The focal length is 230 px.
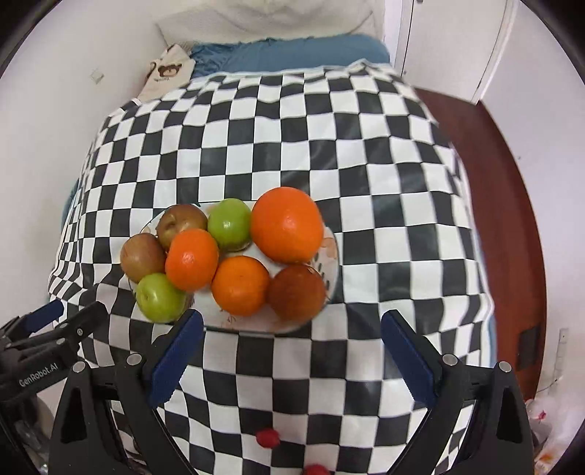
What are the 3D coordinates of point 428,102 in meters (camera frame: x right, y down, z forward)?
(1.086, -1.151, 1.252)

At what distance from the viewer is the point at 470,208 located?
27.0 cm

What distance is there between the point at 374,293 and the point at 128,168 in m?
0.397

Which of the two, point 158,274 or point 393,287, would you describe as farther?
point 393,287

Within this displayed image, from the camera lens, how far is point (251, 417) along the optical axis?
0.196 meters

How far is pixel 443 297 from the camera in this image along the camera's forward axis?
0.206 metres

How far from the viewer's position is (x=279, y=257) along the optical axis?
0.219 m

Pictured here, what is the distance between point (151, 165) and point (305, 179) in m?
0.236

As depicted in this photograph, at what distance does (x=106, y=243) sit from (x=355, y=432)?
0.421 meters

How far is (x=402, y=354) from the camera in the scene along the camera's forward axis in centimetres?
8.3

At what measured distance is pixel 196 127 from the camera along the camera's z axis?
0.284 m

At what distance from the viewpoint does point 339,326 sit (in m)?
0.223

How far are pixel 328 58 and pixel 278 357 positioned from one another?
1274 mm

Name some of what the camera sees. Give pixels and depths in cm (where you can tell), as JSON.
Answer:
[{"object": "floral oval plate", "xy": [331, 252], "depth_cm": 24.6}, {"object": "top orange", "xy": [191, 259], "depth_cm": 19.2}, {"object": "blue bed", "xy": [293, 51]}, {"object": "green apple", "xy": [160, 298], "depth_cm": 19.3}]

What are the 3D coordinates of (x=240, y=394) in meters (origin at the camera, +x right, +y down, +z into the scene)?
(-0.054, 0.157, 0.202)

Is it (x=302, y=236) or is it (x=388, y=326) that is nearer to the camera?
(x=388, y=326)

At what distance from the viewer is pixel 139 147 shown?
28.0cm

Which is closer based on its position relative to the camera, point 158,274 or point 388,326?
point 388,326
